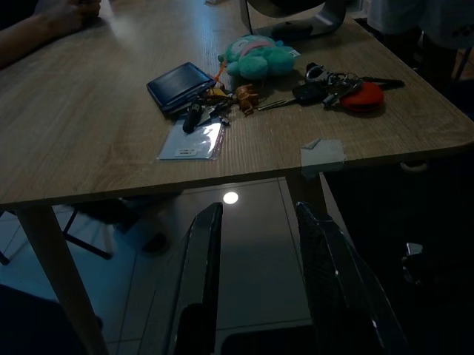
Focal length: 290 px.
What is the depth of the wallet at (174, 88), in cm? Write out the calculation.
True span ≈ 7.1 cm
Endpoints: (155, 100), (203, 72)
Span in the image = √((203 - 155)² + (100 - 72)²) = 56 px
Distance = focal length × true span / span in the image = 290 × 7.1 / 56 = 36.8 cm
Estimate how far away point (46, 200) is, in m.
0.261
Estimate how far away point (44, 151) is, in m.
0.316
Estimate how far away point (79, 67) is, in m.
0.492
